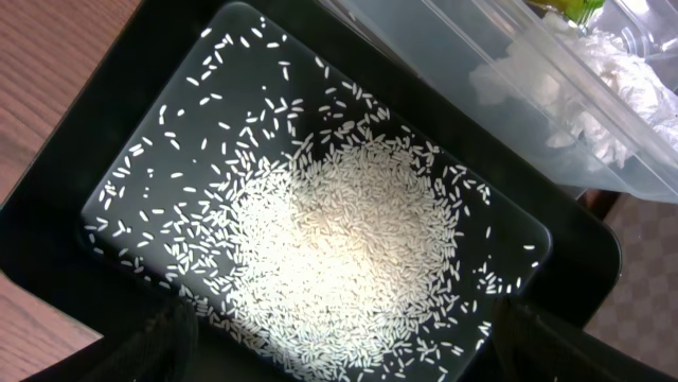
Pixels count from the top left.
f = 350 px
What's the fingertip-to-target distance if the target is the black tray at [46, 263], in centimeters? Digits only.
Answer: 16.7
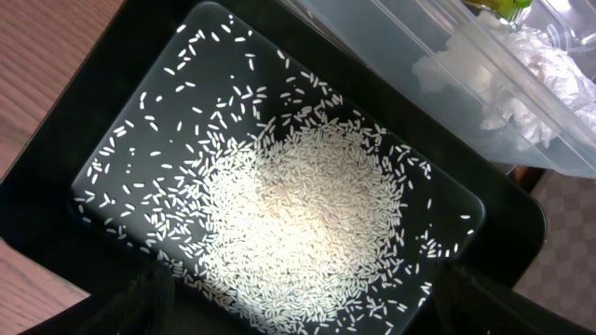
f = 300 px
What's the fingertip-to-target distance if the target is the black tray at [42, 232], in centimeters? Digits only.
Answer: 16.7
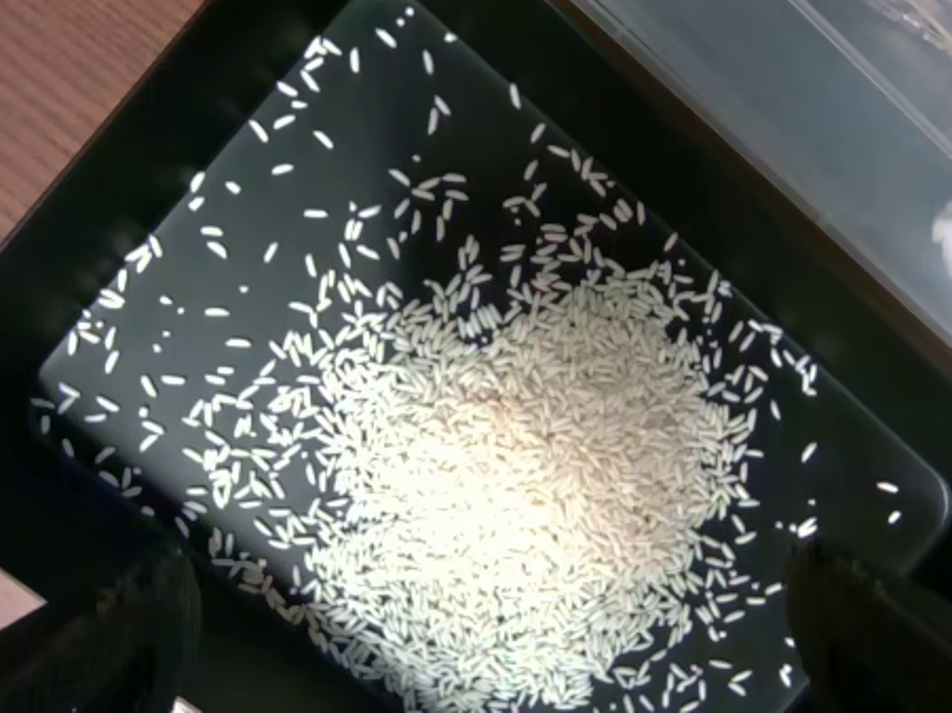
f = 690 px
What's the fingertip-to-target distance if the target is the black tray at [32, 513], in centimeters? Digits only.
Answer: 15.8
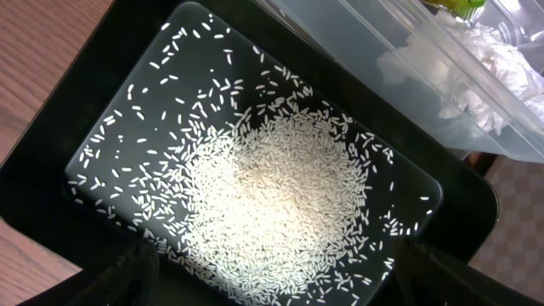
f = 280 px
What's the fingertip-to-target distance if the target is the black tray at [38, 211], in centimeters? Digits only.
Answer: 16.8
